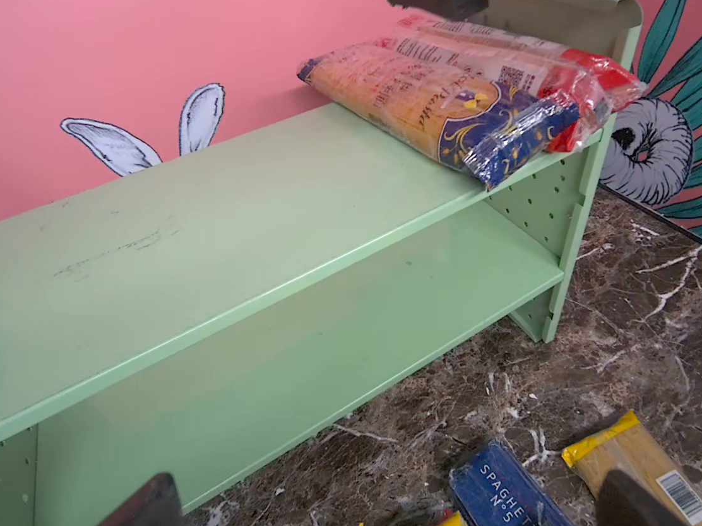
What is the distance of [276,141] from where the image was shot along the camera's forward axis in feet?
1.247

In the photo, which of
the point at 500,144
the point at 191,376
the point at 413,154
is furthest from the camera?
the point at 191,376

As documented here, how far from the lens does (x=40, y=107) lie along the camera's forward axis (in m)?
0.447

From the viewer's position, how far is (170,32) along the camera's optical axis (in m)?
0.461

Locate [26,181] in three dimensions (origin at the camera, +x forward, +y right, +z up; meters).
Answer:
(0.475, -0.337, 0.081)

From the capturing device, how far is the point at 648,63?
2.030 feet

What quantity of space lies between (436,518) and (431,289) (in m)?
0.205

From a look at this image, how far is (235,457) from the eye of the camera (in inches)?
13.83

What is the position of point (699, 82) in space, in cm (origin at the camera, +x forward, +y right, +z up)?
(56.4, 50.2, 24.3)

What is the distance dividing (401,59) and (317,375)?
27.3cm

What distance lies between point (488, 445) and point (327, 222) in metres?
0.274

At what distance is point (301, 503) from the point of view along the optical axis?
0.440 metres

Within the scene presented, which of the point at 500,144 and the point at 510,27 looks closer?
the point at 500,144

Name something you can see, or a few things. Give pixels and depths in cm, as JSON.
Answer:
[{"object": "red-ended pack", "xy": [578, 76], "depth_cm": 27.1}, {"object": "blue-ended pack", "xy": [446, 108], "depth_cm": 29.5}]

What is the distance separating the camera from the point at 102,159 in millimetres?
496

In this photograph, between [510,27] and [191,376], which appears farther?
[191,376]

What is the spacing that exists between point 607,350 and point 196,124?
554 millimetres

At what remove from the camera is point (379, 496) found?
0.430 meters
